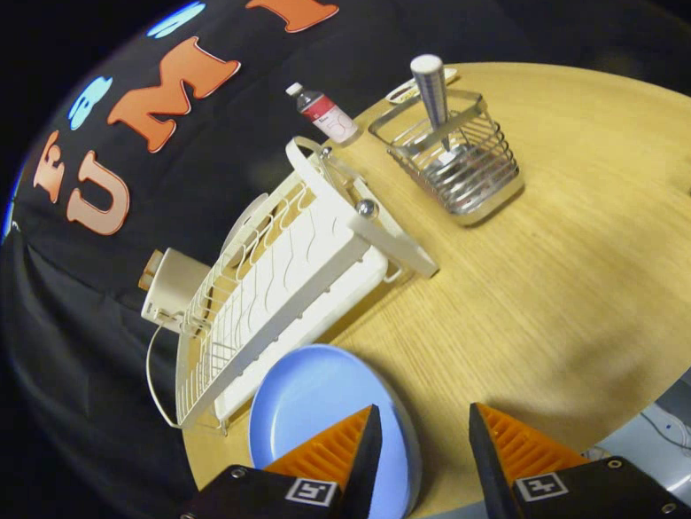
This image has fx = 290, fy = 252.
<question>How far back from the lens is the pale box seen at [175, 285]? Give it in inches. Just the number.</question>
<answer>22.4</answer>
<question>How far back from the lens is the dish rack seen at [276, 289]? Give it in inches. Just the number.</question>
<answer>14.9</answer>
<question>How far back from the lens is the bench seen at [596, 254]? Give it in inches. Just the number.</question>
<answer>4.6</answer>
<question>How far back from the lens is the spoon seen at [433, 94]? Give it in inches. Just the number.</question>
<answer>4.5</answer>
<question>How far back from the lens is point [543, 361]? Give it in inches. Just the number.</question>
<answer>4.4</answer>
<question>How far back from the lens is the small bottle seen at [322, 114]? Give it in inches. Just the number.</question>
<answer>18.2</answer>
